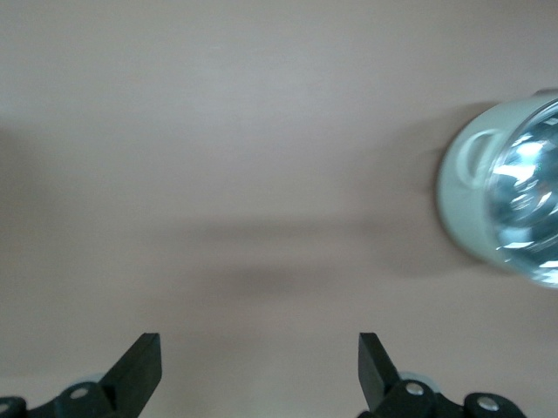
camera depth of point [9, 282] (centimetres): 52
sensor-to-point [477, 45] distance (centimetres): 50
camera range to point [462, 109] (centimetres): 51
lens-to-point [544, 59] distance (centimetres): 50
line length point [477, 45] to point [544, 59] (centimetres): 11
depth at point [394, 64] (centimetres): 49
